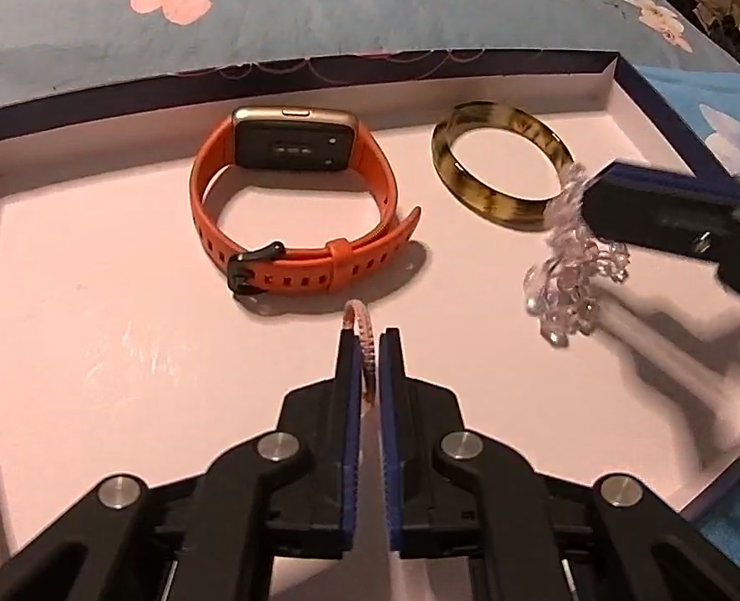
The image puts the spot at 26,411 at a depth of 5 inches.
The spot at 106,169 and the spot at 709,222 are 8 inches apart.
Straight-line distance, the spot at 600,209 to the spot at 26,411: 7 inches.
The depth at the spot at 737,2 is 44 inches.
Seen from the camera, the spot at 600,209 lies at a depth of 5 inches.
Relative to the camera, the spot at 273,14 sits at a depth of 13 inches.
